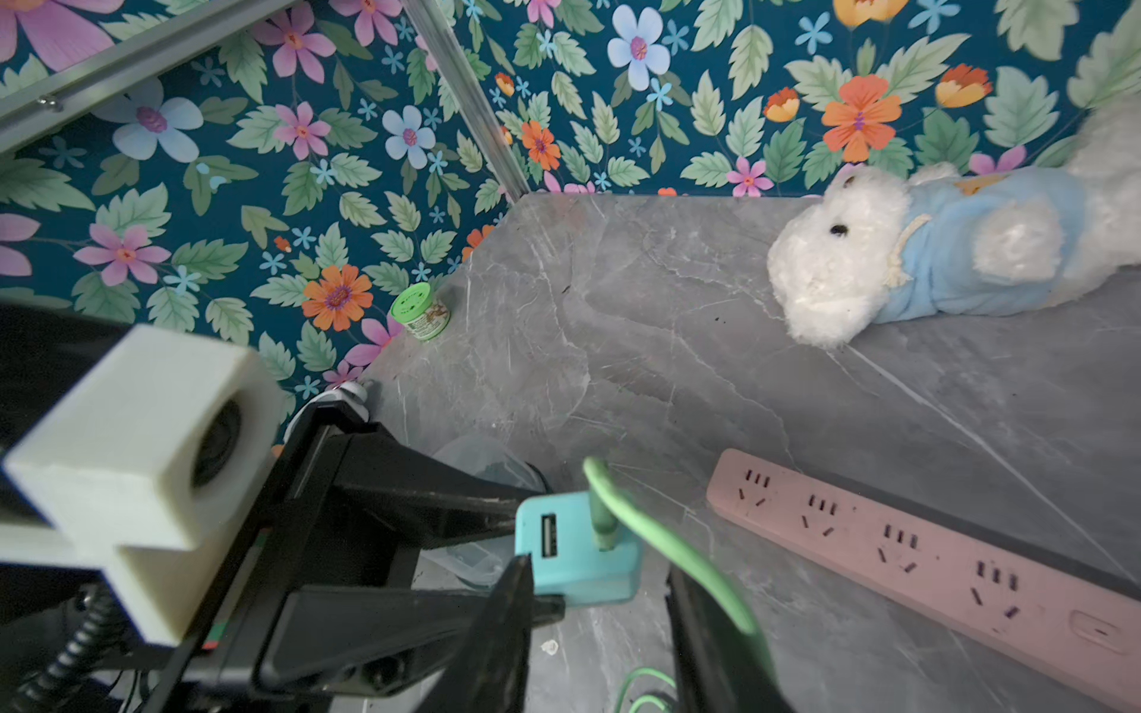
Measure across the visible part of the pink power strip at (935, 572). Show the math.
True size ~ 4.7 cm
Edges: (917, 611), (956, 531)
Apparent size = sqrt((956 - 917)**2 + (611 - 531)**2) = 89 px
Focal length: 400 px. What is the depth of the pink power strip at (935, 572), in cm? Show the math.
Depth = focal length * true size / apparent size = 400 * 4.7 / 89 = 21.1 cm
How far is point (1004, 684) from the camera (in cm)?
20.6
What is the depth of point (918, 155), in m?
0.40
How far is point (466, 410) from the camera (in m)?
0.48
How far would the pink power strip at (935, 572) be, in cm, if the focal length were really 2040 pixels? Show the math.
Depth = focal length * true size / apparent size = 2040 * 4.7 / 89 = 107.7 cm
